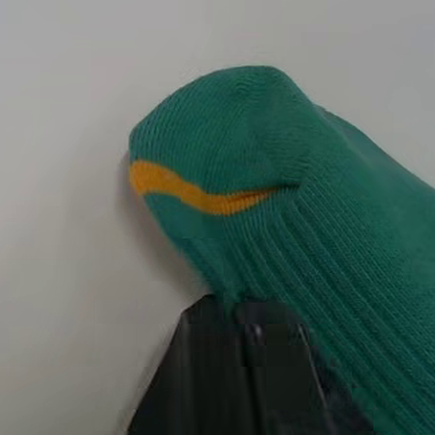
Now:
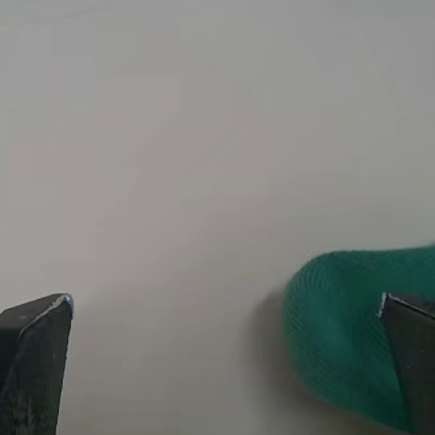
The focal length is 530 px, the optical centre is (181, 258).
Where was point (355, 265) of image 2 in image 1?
moved
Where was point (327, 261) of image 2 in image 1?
moved
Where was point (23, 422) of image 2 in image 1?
on the gripper
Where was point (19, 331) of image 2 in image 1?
on the gripper
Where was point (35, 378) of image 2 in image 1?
on the gripper
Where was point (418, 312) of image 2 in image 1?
on the gripper
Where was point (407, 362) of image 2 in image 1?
on the gripper
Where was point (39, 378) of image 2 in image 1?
on the gripper
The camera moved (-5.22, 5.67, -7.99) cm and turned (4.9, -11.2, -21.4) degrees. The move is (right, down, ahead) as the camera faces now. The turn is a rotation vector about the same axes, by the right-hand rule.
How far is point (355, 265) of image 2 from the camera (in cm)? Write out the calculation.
Same point in image 1: it moved, so can't triangulate
Depth by eye ≈ 12.1 cm
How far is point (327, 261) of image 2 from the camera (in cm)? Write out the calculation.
Same point in image 1: it moved, so can't triangulate
Depth by eye ≈ 12.2 cm
